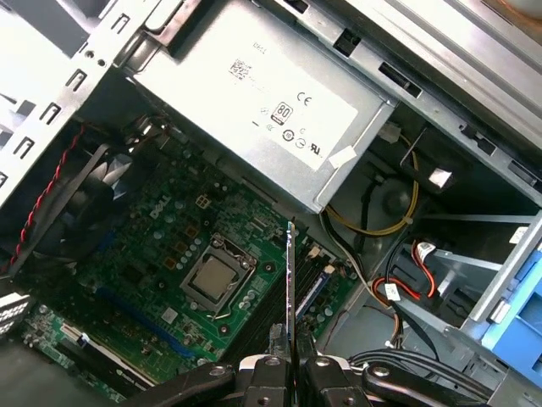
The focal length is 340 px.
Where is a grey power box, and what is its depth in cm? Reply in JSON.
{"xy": [266, 91], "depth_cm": 19.2}
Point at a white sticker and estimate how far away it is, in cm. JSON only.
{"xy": [522, 229], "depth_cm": 20.7}
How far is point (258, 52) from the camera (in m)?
0.192
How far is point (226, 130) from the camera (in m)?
0.191
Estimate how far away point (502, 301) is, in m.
0.192
